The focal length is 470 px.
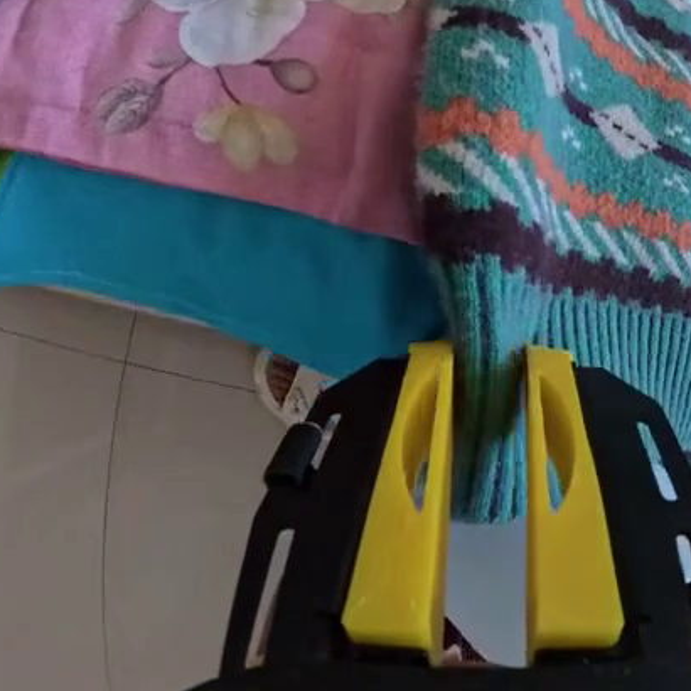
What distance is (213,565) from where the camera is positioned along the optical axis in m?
0.614

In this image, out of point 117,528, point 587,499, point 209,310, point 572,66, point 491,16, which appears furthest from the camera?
point 117,528

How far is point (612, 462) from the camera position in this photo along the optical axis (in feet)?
0.249

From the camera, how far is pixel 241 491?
62.7cm

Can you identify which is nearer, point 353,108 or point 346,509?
point 346,509

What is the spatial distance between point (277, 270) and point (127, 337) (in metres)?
0.488

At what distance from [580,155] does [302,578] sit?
0.183m

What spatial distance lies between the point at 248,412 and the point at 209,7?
527 millimetres

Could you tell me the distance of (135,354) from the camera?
615mm

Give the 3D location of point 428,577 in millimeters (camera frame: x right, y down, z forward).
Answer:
(11, 35, 67)

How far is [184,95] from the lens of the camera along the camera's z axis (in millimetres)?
161

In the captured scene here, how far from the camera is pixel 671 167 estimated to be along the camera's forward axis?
17.8 cm

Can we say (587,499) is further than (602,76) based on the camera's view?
No

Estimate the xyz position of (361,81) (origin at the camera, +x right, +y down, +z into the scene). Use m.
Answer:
(0.001, -0.100, 0.169)

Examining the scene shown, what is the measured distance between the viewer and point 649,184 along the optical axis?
17.6 centimetres

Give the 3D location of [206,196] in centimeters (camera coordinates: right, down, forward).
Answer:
(-5.6, -5.7, 18.2)

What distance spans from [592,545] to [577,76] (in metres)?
0.188

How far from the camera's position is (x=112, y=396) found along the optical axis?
0.606 metres

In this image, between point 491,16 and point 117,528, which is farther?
point 117,528

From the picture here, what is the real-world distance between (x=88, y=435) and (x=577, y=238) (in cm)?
63.3

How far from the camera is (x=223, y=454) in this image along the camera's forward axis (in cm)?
62.5

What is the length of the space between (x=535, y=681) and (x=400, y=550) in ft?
0.099

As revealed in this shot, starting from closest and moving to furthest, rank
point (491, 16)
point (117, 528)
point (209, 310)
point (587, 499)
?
point (587, 499), point (491, 16), point (209, 310), point (117, 528)
